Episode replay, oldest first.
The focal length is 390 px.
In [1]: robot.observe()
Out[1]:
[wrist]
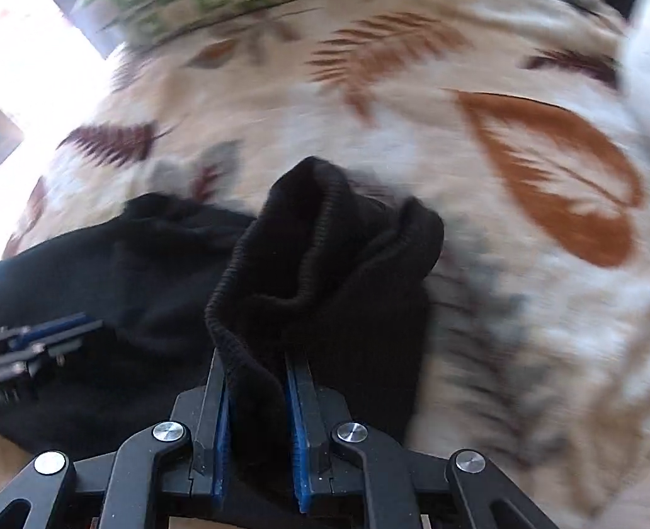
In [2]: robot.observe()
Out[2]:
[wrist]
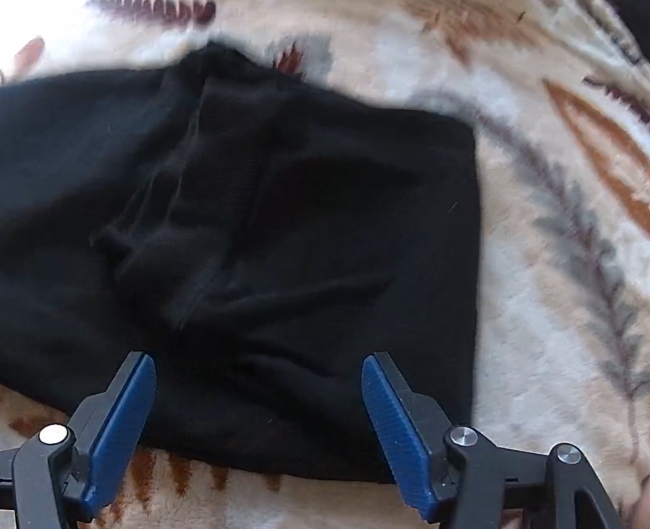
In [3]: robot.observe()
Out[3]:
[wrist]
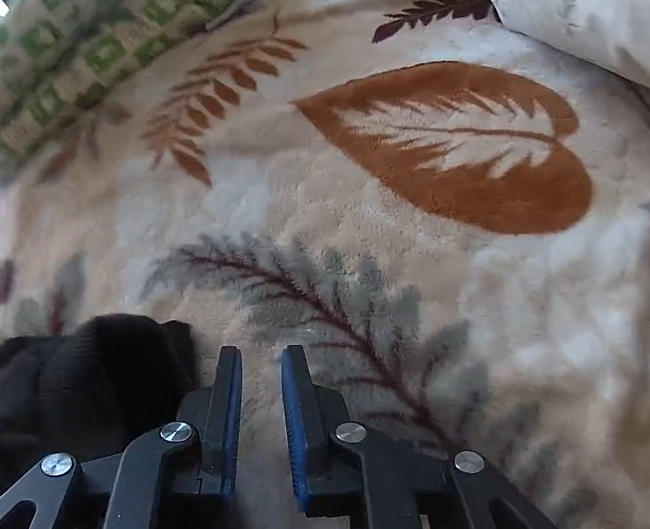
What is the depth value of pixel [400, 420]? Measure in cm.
Close to 12.5cm.
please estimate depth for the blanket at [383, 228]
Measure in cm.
Close to 16.5cm.
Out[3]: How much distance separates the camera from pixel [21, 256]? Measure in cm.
About 26.7cm from the camera.
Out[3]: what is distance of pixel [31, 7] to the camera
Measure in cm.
The camera is 24.1cm from pixel [31, 7].
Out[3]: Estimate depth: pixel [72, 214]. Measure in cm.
I'd estimate 26.5cm.
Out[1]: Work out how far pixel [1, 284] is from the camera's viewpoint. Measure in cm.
The depth is 27.2cm.
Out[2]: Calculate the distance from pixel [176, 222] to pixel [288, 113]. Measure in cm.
My estimate is 6.8cm.
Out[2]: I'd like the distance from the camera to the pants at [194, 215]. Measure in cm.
It's about 14.5cm away.
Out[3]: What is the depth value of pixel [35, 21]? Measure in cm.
The camera is 25.3cm from pixel [35, 21].
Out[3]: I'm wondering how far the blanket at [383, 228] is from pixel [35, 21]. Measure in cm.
About 39.8cm, straight-line.
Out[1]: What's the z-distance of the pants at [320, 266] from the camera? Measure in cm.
About 11.8cm from the camera.
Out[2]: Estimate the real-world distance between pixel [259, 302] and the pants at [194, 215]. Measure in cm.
I'd say 4.3cm.
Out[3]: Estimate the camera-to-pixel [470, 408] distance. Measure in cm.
Approximately 11.9cm.
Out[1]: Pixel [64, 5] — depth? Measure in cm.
Pixel [64, 5] sits about 94.9cm away.
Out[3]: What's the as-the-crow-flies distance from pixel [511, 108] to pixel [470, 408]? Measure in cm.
I'd say 14.6cm.
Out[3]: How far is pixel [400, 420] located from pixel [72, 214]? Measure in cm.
My estimate is 28.7cm.
